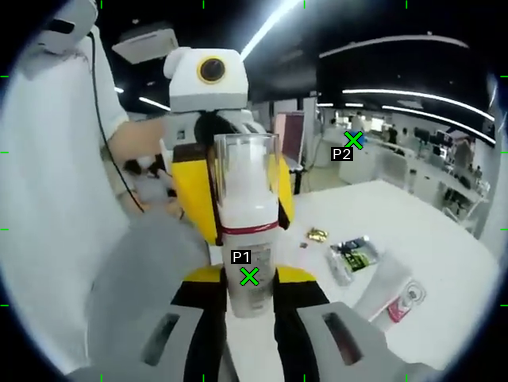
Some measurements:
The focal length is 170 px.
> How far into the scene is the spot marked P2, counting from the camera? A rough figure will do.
approximately 260 cm
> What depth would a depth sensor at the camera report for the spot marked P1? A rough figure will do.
approximately 8 cm
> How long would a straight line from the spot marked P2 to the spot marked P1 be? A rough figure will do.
approximately 331 cm
